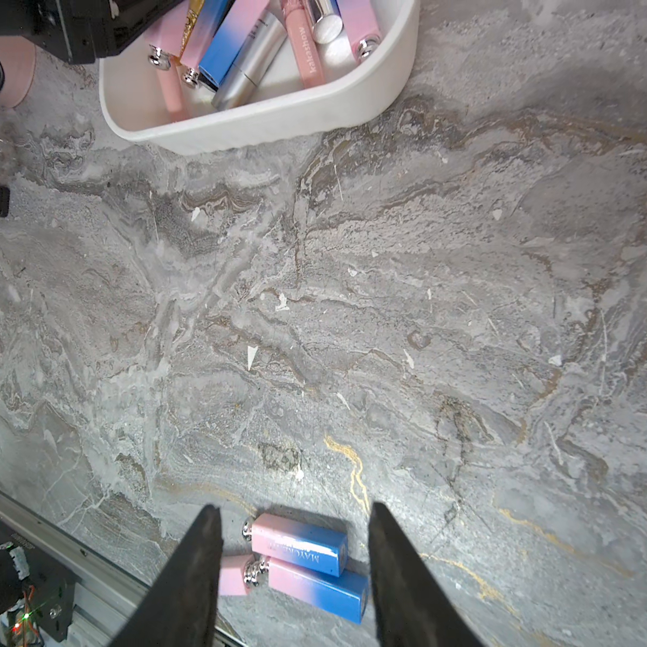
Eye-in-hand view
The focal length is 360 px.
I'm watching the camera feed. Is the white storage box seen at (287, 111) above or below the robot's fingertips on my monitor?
Above

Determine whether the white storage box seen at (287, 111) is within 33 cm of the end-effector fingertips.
Yes

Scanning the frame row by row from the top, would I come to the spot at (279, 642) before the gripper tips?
No

